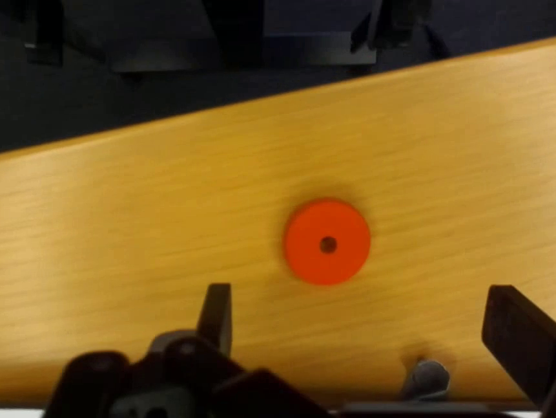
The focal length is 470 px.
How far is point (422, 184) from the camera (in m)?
0.204
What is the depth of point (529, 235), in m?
0.209
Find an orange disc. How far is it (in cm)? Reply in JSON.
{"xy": [327, 228], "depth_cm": 19.7}
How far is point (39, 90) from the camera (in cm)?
116.3
